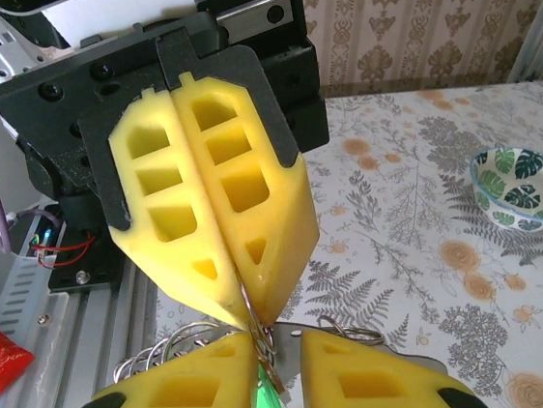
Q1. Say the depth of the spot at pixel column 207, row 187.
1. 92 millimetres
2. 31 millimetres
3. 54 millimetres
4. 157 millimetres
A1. 1

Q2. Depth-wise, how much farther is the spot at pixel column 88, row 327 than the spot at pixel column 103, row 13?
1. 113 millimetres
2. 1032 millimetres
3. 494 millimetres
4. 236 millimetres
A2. 4

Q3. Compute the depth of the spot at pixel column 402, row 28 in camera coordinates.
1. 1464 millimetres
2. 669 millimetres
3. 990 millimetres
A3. 2

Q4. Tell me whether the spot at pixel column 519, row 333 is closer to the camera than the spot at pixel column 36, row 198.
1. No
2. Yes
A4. 2

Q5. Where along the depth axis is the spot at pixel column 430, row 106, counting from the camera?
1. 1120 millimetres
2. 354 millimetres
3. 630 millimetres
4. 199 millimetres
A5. 3

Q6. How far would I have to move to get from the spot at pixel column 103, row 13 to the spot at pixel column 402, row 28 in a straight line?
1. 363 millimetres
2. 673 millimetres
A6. 2

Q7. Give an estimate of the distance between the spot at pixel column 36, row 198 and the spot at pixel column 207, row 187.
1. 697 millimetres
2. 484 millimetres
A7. 2

